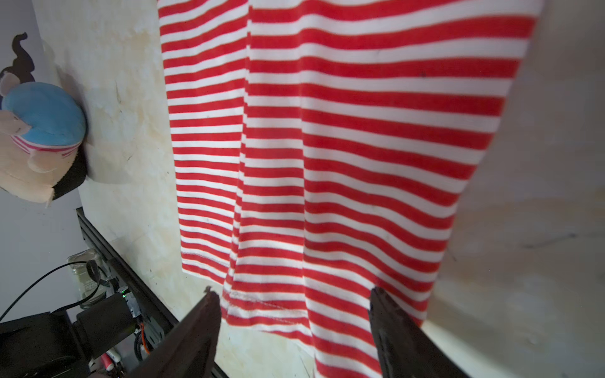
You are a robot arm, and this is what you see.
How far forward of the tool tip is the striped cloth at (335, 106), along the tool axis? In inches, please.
1.2 inches
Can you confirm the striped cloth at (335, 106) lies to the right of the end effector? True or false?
true
